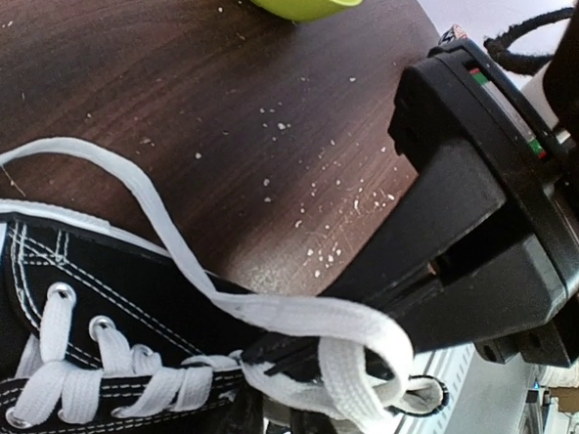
left or right of the gripper, the shoe at (70, 299)? -> Left
Looking at this wrist-camera photo, should the end effector go up or down to be pointed right at the shoe at (70, 299)? -> Up
